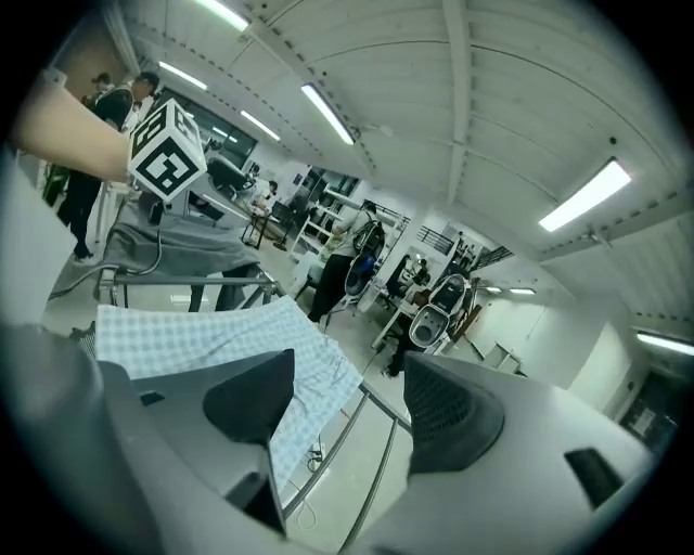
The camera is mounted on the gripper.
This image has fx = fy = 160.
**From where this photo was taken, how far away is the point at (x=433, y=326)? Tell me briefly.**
That's 151 centimetres.

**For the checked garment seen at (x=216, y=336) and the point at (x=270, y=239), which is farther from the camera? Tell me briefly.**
That's the point at (x=270, y=239).

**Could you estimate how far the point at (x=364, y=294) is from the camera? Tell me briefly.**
It's 346 centimetres away.

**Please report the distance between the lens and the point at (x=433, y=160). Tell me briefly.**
It's 204 centimetres away.

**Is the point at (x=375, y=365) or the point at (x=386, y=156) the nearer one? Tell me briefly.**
It looks like the point at (x=375, y=365) is nearer.

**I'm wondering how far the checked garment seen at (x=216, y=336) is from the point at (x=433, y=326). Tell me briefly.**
Roughly 175 centimetres.

